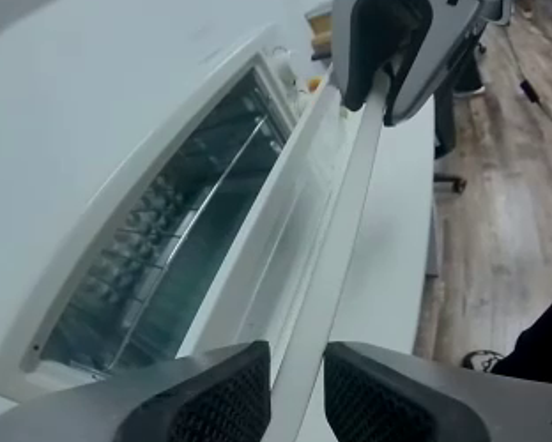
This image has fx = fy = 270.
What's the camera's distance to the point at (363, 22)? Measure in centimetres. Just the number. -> 15.9
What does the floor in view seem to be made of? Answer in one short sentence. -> The floor seems to be made of wood or wood-look planks.
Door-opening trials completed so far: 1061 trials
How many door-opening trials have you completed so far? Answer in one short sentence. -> I have completed 1061 trials so far.
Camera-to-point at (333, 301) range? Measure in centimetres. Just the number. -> 10.9
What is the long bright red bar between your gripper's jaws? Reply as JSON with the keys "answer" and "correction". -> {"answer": "a long bar that looks like a handle", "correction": "the bar is white, not bright red"}
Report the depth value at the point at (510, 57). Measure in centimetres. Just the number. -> 148.9
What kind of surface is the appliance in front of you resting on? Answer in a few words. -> a white tabletop
